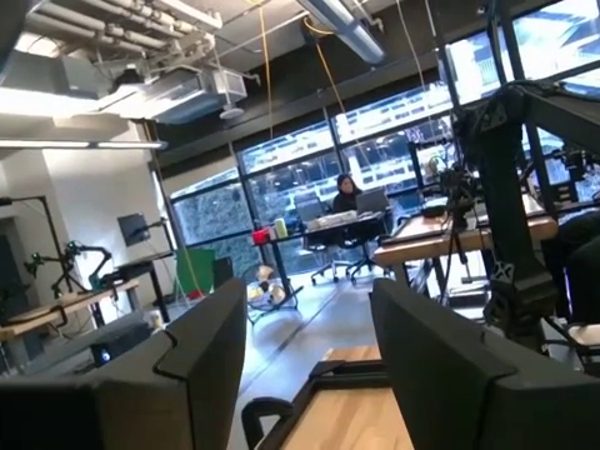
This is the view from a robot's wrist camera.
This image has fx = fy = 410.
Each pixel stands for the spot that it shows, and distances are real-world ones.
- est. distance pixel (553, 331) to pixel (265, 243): 4.37m
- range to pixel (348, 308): 4.11m
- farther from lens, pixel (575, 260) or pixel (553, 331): pixel (575, 260)
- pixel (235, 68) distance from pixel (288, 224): 2.12m
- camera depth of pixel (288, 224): 5.03m
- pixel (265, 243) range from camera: 4.95m
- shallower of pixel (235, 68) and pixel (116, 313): pixel (116, 313)
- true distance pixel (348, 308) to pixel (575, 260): 2.42m
